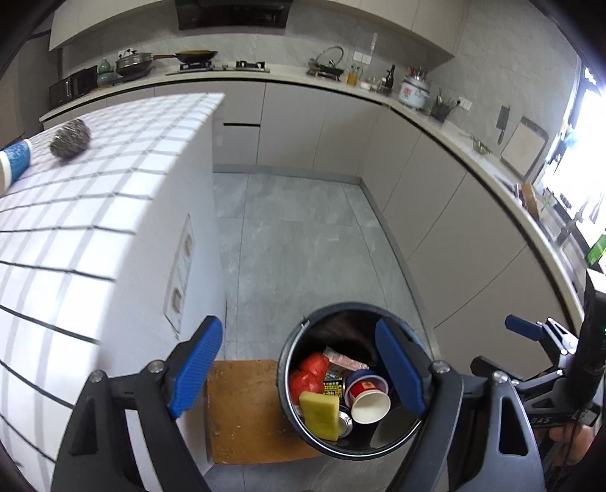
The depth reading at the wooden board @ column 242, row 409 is 0.42 meters.
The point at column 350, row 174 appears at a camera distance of 1.78 meters.
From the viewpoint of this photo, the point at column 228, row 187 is 1.57 meters away.
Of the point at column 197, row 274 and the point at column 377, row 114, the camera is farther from the point at column 377, row 114.
